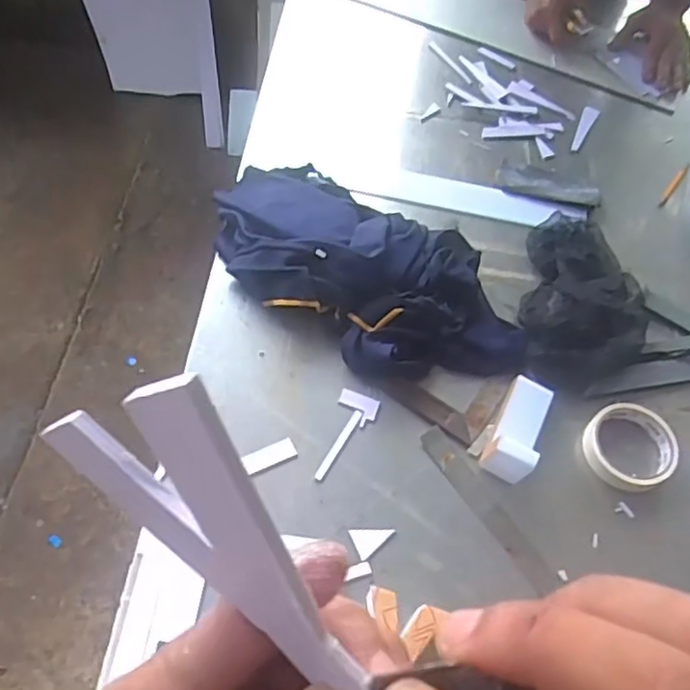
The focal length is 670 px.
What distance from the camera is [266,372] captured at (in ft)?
2.449

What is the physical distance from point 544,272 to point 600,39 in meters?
0.516

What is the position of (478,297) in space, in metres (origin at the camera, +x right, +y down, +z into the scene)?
(0.156, -0.056, 0.786)

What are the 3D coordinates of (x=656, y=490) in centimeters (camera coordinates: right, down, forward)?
(32.4, 15.2, 69.8)

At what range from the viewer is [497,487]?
2.281 feet

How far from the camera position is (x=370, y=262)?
747 mm

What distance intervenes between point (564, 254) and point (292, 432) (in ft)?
1.296

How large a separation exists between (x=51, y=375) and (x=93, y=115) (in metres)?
0.963

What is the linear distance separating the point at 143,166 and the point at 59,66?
470 mm

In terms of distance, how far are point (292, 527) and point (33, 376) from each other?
1132 millimetres

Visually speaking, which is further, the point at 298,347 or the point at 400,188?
the point at 400,188

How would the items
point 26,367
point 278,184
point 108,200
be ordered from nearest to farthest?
1. point 278,184
2. point 26,367
3. point 108,200

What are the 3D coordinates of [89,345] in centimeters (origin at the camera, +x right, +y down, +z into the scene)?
(-62.3, 0.1, 163.4)

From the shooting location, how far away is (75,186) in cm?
191.1

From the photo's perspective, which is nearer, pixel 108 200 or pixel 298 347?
pixel 298 347

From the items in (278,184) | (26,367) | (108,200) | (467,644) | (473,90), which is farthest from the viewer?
(108,200)

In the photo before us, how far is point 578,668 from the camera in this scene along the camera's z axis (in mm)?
130

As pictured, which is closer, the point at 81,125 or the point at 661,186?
the point at 661,186

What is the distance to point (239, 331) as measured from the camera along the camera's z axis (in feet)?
2.527

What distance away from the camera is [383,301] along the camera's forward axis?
0.746 m

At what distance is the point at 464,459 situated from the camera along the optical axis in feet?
2.314

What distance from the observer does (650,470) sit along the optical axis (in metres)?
0.728

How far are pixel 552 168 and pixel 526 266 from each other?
0.181 meters
